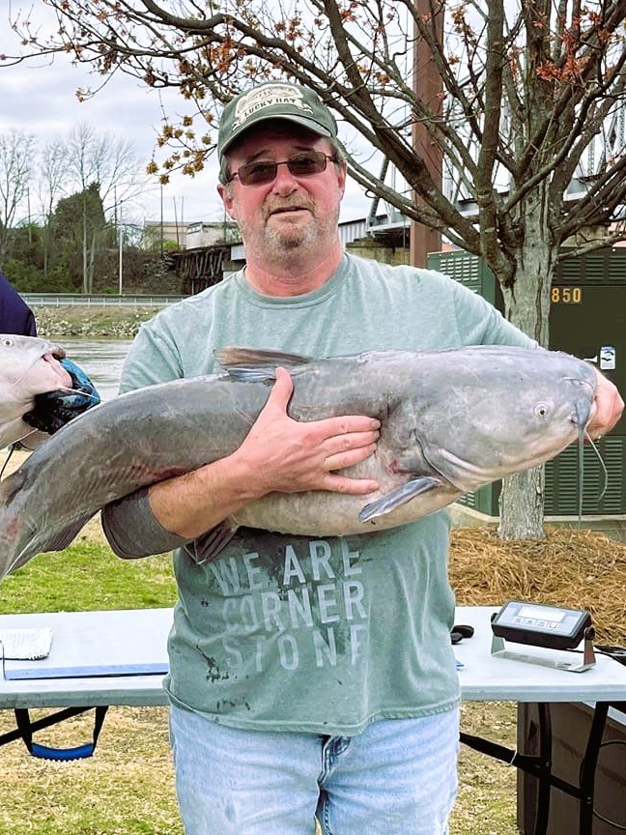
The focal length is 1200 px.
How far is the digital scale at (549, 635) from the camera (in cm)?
409.8
